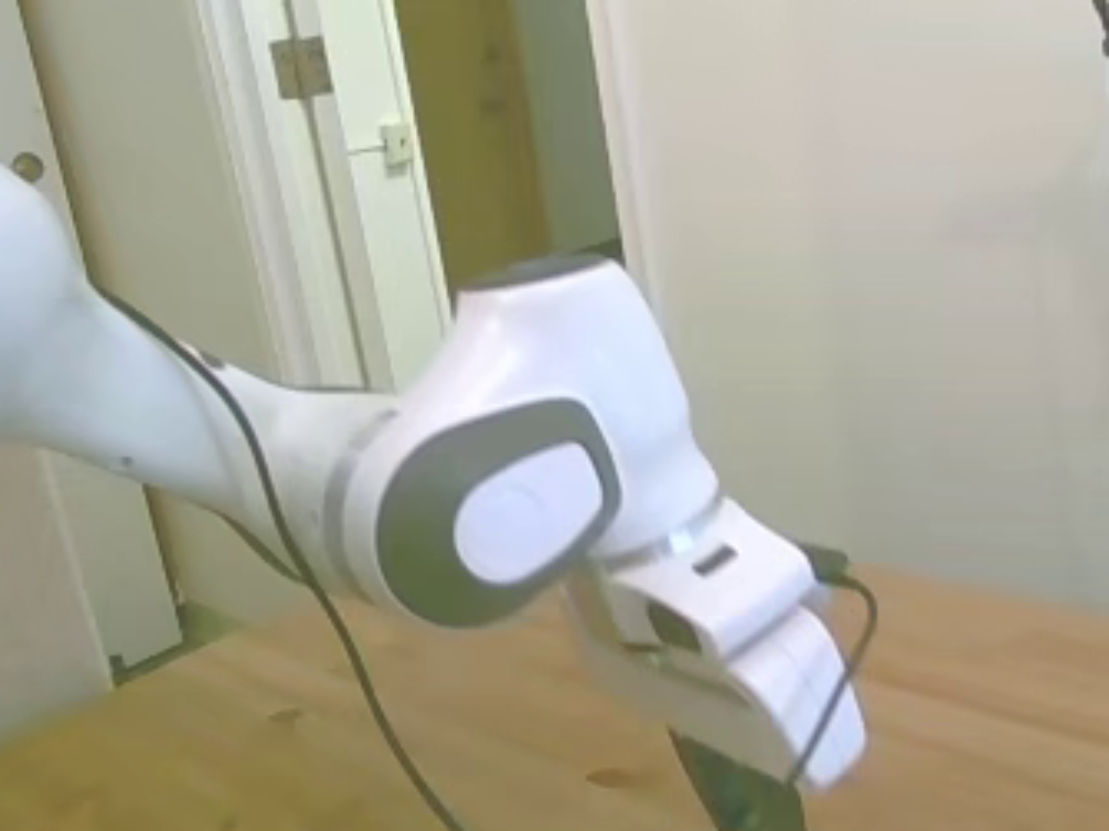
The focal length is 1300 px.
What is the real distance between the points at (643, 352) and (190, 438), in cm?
19.9
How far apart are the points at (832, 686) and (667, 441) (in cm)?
13.2
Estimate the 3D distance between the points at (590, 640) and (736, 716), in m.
0.128
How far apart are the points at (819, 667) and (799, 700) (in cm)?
1.7
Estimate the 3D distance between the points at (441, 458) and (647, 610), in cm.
13.0
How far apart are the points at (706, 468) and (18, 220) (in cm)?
31.0
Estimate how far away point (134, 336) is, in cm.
54.1
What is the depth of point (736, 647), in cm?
56.5
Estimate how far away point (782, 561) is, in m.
0.576
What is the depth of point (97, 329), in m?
0.521
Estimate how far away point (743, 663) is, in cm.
56.1
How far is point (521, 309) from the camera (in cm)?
55.0
